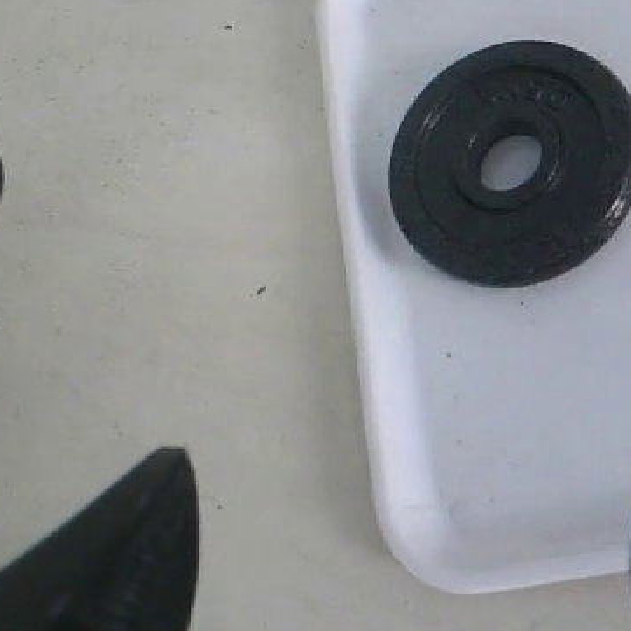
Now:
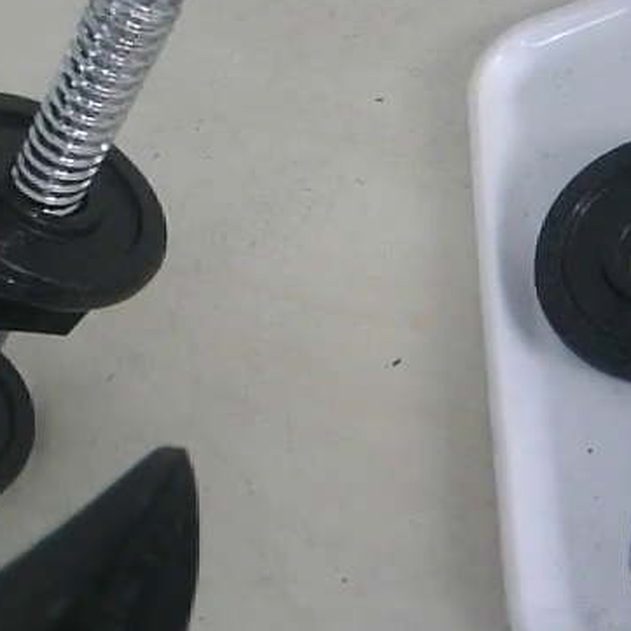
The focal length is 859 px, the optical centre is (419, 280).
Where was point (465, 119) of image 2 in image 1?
[314, 42]
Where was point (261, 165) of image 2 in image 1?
[109, 102]
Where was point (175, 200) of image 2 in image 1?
[21, 145]
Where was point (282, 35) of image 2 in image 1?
out of view
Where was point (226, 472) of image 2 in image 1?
[94, 416]
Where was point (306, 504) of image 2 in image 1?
[178, 437]
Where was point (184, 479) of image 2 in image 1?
on the gripper
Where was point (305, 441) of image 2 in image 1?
[172, 376]
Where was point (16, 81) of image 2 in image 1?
out of view
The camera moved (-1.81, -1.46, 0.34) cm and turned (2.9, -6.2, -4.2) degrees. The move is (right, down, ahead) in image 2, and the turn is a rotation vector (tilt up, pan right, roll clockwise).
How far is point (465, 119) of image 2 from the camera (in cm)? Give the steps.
Same point in image 1: (314, 42)
Lens distortion: small
With the camera's turn undone = (314, 42) rotated by (-2.9, 6.2, 4.2) degrees = (424, 86)
Shift in x = 424 - 465 = -41 px
Pixels from centre = 424 - 419 = 5 px
Depth = (focal length × move right - pixels from centre × move ahead) / shift = (859 × (-1.81) - 5 × 0.34) / (-41) = (-1554.79 - 1.7) / (-41) = -1556.49 / (-41) = 38.0 cm
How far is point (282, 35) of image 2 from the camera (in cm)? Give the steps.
Same point in image 1: out of view, so can't triangulate
Estimated depth ≈ 45.2 cm
